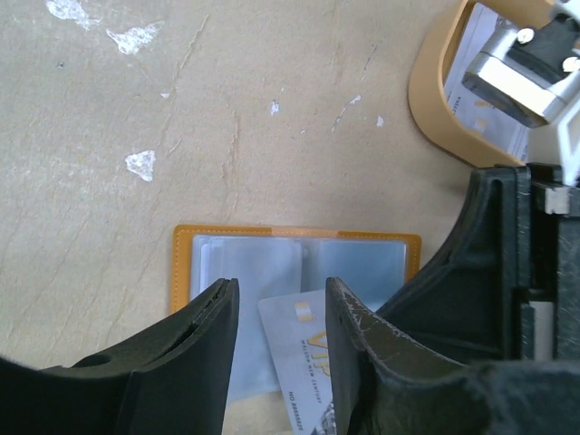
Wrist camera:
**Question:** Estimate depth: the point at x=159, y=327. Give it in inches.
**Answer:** 4

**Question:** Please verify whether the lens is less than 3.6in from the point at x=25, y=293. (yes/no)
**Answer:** no

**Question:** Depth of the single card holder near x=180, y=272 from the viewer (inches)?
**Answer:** 9

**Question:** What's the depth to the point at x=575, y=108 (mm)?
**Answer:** 145

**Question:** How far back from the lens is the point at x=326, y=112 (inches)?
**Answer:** 10

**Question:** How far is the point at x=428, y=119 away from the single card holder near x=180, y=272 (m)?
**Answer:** 0.18

